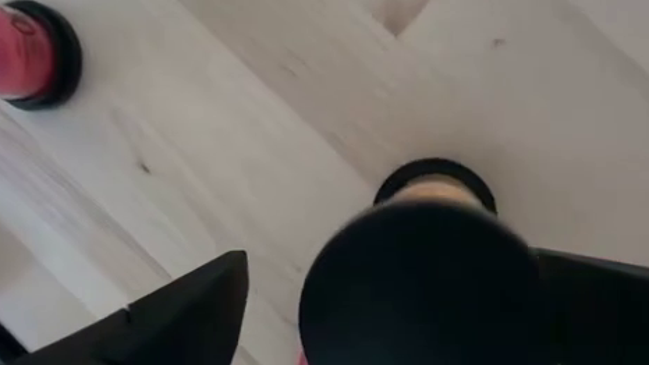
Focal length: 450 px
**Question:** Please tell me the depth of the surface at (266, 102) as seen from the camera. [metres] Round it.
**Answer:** About 0.18 m

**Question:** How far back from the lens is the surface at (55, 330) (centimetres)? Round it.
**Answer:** About 23 cm

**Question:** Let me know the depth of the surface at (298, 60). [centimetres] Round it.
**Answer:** About 18 cm

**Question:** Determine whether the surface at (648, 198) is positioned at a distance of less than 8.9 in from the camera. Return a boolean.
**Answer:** True

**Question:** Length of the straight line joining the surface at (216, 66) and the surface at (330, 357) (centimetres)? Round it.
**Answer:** About 14 cm

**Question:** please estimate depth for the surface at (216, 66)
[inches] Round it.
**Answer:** About 7 in

